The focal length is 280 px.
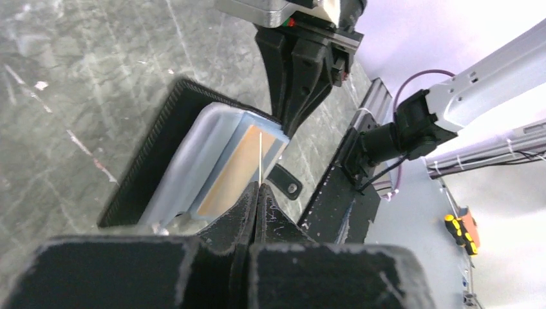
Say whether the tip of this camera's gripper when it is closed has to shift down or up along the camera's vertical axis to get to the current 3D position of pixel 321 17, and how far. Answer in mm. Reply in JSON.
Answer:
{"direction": "up", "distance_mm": 108}

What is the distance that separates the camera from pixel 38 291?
0.030 meters

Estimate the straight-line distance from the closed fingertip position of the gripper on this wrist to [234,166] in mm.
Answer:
77

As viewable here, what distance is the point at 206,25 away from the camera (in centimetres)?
34.3

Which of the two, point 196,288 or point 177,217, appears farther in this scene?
point 177,217

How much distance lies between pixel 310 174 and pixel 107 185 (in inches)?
10.04

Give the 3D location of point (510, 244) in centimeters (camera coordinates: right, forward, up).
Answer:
(83.4, 96.4, -30.9)

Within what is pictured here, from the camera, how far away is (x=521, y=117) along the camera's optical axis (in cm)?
63.5

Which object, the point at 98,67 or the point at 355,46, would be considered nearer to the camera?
the point at 355,46

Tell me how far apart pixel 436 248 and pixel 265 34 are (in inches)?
25.65

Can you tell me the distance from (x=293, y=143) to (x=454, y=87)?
9.24 inches

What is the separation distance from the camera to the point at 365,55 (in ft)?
2.315

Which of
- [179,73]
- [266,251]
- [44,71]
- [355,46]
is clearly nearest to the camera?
[266,251]

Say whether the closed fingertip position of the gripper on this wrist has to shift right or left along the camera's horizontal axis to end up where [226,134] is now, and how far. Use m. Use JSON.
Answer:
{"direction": "left", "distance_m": 0.028}

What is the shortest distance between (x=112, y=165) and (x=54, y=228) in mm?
58

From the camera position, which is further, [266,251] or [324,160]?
[324,160]

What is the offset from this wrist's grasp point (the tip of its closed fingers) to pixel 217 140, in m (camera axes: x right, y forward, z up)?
(-0.034, 0.054, 0.029)

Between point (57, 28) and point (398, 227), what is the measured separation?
56.9 cm

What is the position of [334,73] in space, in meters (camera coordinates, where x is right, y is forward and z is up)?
(0.055, 0.244, 0.072)

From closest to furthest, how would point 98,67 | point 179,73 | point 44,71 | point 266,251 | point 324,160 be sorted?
point 266,251 → point 44,71 → point 98,67 → point 179,73 → point 324,160

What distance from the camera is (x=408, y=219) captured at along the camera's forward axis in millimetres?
570

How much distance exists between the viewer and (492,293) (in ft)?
3.655

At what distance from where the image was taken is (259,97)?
1.215 feet

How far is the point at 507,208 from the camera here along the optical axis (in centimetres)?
90.3

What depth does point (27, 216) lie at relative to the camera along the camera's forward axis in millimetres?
176

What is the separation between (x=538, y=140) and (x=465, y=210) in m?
0.280

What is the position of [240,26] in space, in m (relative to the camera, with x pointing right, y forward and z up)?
(-0.045, 0.390, 0.183)
